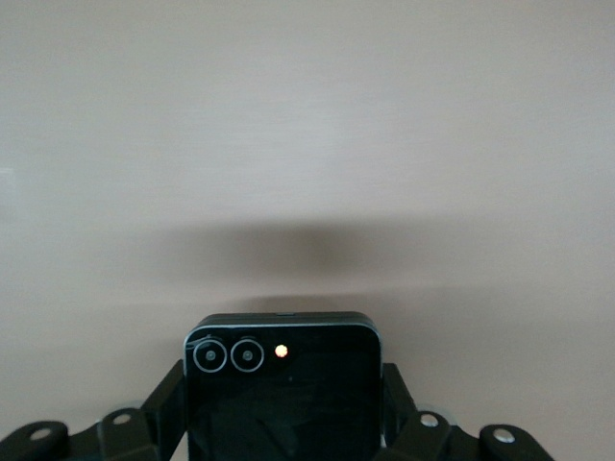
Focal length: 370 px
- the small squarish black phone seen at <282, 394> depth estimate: 13 cm
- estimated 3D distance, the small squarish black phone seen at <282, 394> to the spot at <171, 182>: 13 cm
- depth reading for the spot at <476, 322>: 21 cm
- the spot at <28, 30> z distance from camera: 19 cm
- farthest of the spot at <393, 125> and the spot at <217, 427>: the spot at <393, 125>
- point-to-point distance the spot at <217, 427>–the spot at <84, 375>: 12 cm
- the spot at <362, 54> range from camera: 19 cm
